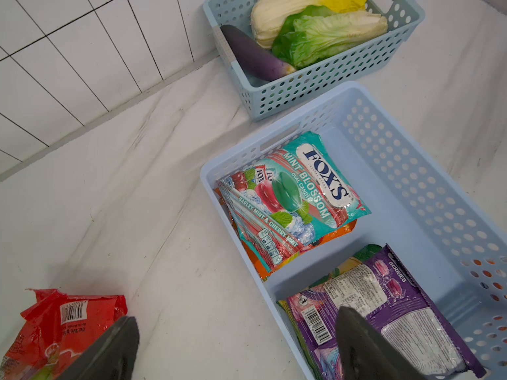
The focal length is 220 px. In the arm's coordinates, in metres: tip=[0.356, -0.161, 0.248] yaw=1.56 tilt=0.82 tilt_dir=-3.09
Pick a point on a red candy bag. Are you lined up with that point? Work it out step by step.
Red candy bag: at (66, 321)
Where the gripper would land, going straight down: (235, 295)
Offset right in the picture ≈ -0.211 m
Offset up in the picture ≈ -0.026 m
Picture right, in the arm's axes = (cos(yaw), sin(yaw)) = (cos(1.56), sin(1.56)) = (0.011, 1.000)
Picture up, in the arm's axes = (-sin(yaw), cos(yaw)) = (-1.000, 0.011)
Move = offset right × picture right + offset up × picture up = -0.211 × (0.011, 1.000) + (-0.026) × (-1.000, 0.011) = (0.024, -0.211) m
Target = tip + move = (0.356, -0.161) + (0.024, -0.211) = (0.380, -0.372) m
Distance to move = √(0.024² + (-0.211)²) = 0.212 m
Lined up (within 0.02 m)? 0.212 ≥ 0.02, so no
